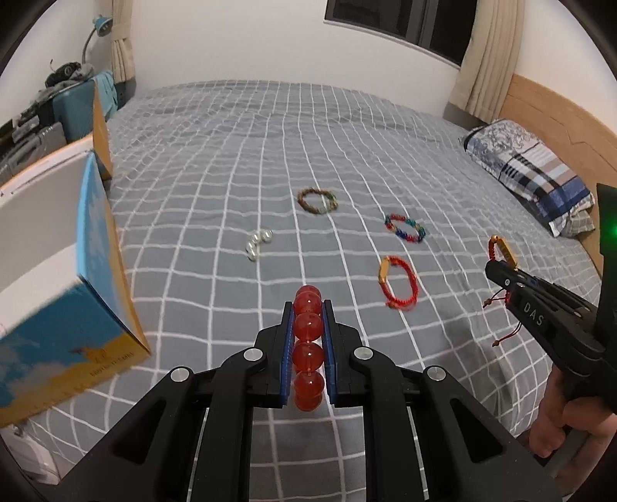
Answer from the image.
how far is the spot at pixel (405,250) from the spot at pixel (466,140) in real life
In inches, please. Round it. Format: JSON
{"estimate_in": 38}
Which is nearer to us in this shot, the spot at pixel (405,250) or the spot at pixel (339,119)? Format: JSON
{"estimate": "spot at pixel (405,250)"}
camera to the spot at pixel (290,343) distance pls
In inches, please. Round it. Format: JSON
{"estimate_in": 3}
Can you see whether the spot at pixel (268,401) or the spot at pixel (489,287) is farther from the camera? Format: JSON
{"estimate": "spot at pixel (489,287)"}
What's nearer the camera in this picture, the spot at pixel (466,140) or the spot at pixel (186,274)? Format: JSON
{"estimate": "spot at pixel (186,274)"}
Kindly provide the distance between the spot at pixel (339,119) and the spot at pixel (290,343). In inches, please. Round it. Format: JSON
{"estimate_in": 34}
